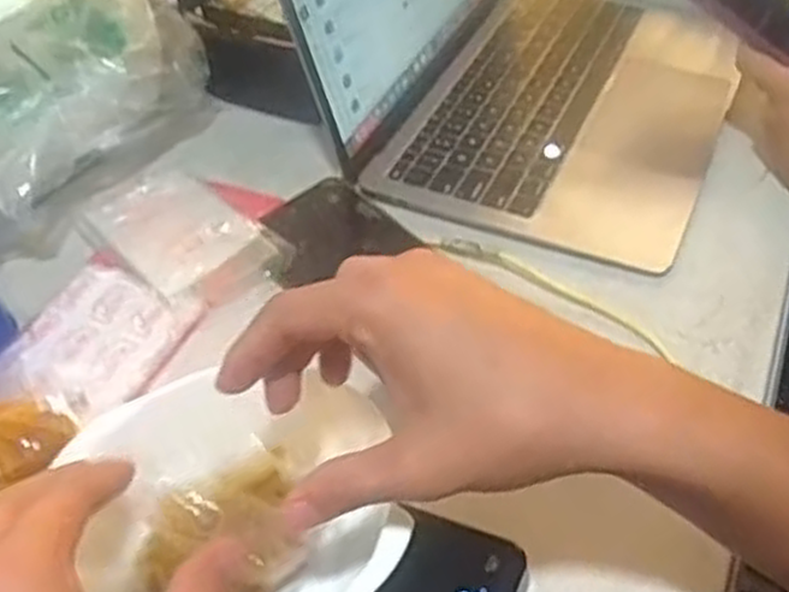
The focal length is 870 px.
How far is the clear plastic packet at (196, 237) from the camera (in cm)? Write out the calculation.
Endpoints: (112, 189), (253, 286)
Actual size ≈ 10.5 cm
Size in pixels = √((253 − 112)² + (286 − 189)²) = 171 px
Distance = focal length × actual size ÷ size in pixels = 870 × 10.5 ÷ 171 = 53.4 cm
